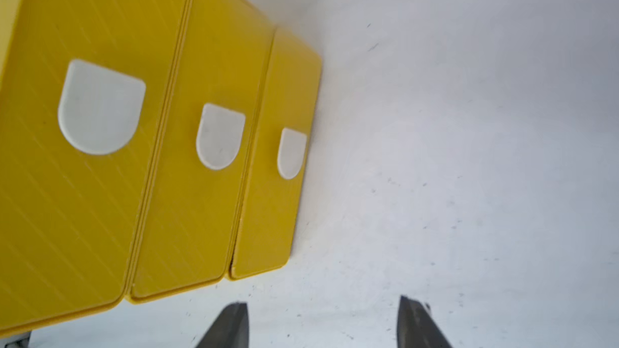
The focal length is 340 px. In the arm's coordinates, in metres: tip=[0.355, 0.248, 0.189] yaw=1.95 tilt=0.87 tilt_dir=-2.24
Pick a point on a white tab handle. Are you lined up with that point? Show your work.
White tab handle: pixel (102, 105)
Spot straight below the gripper: (450, 266)
Offset right in the image ~ -0.117 m
Offset up in the image ~ 0.076 m
Image right, in the arm's axes = (cos(yaw), sin(yaw)) = (cos(1.95), sin(1.95)) = (-0.370, 0.929)
Image up, in the arm's axes = (-sin(yaw), cos(yaw)) = (-0.929, -0.370)
Move = offset right * image right + offset up * image up = -0.117 * (-0.370, 0.929) + 0.076 * (-0.929, -0.370) = (-0.027, -0.137) m
New position = tip + move = (0.355, 0.248) + (-0.027, -0.137) = (0.328, 0.111) m
Length of the move = sqrt((-0.027)**2 + (-0.137)**2) = 0.140 m
Lined up (within 0.02 m)? 0.140 >= 0.02, so no
